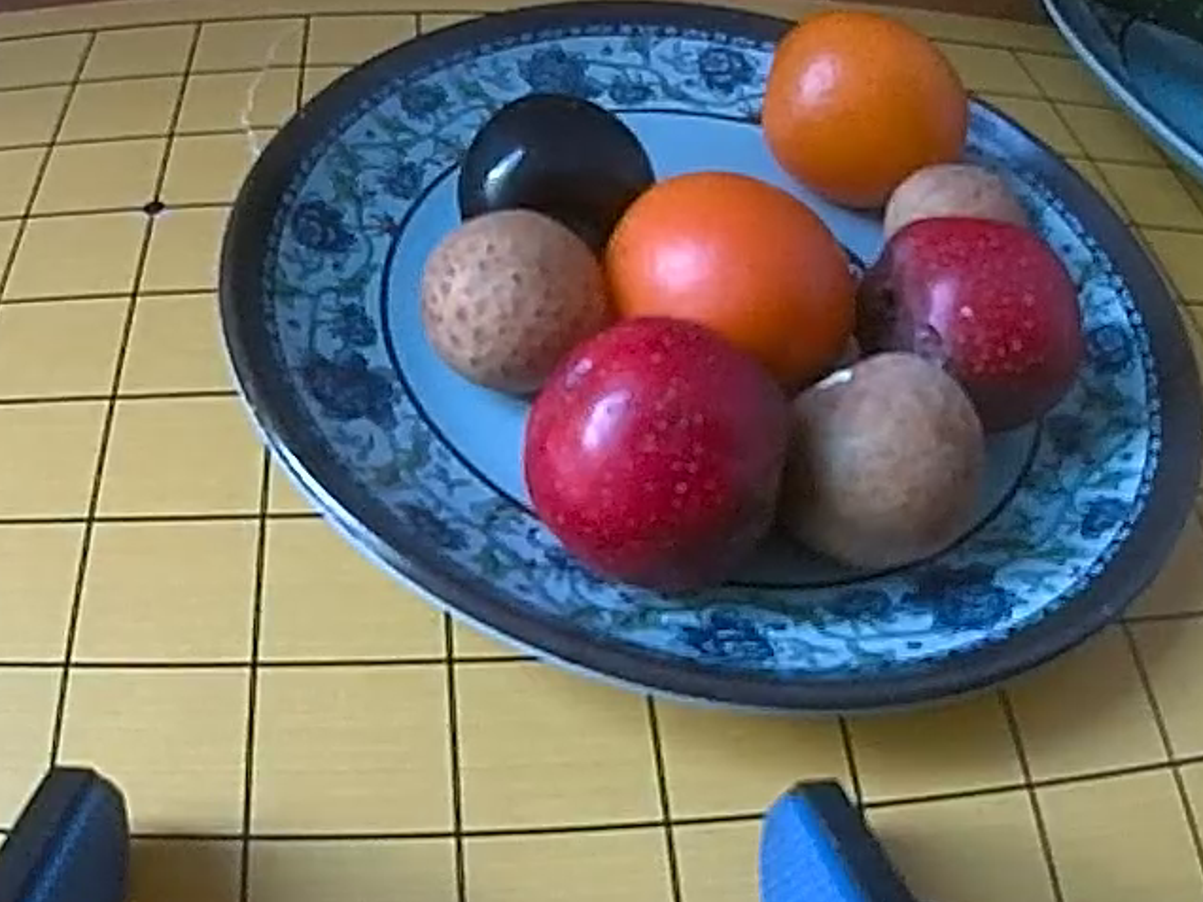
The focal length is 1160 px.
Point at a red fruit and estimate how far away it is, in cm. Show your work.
Pixel: (659, 437)
Edges: (627, 582), (680, 320)
Size in pixels = √((680 - 627)² + (582 - 320)²) = 267 px
True size ≈ 2.9 cm
Depth = focal length · true size / size in pixels = 1160 · 2.9 / 267 = 12.6 cm
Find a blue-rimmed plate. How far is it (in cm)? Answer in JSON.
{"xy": [407, 454], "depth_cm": 14.8}
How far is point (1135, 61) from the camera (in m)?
0.228
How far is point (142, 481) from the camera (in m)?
0.154
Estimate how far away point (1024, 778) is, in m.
0.127
